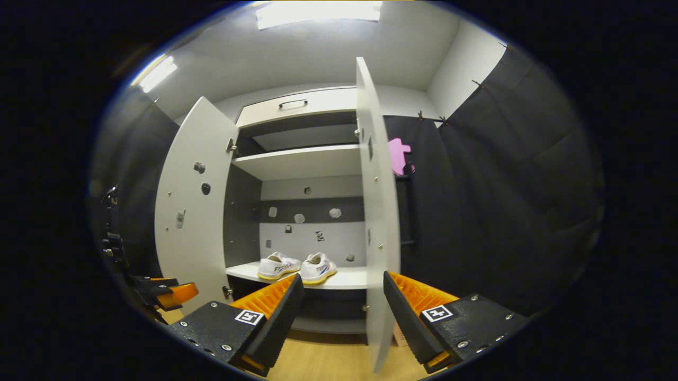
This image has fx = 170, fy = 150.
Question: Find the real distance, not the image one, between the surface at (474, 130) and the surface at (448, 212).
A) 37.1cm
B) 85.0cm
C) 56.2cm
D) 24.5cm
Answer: C)

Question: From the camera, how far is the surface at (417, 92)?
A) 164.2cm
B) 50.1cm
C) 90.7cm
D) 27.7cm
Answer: A)

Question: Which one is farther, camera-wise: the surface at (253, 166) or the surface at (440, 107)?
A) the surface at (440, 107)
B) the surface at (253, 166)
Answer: A)

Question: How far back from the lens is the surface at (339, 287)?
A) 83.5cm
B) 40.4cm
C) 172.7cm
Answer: B)

